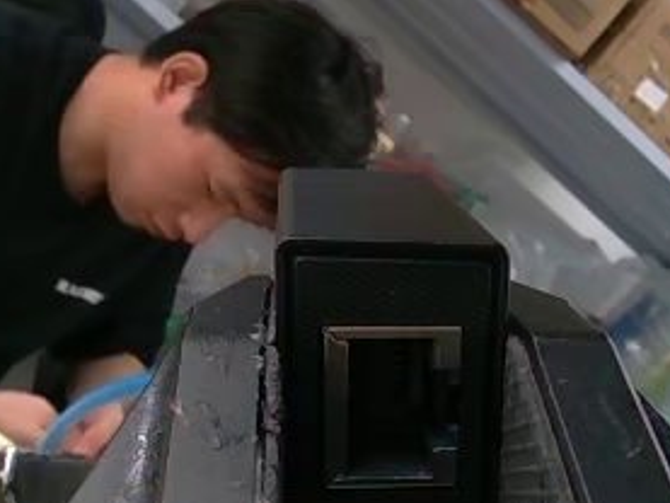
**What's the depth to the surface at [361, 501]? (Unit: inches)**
3.2 inches, roughly.

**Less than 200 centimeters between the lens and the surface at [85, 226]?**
Yep

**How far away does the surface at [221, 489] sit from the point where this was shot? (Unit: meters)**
Depth: 0.065 meters.

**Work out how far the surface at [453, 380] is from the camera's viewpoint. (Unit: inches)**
Roughly 3.2 inches from the viewpoint.

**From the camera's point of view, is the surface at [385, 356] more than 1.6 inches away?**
Yep

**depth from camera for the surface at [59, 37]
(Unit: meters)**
Its depth is about 0.861 meters.

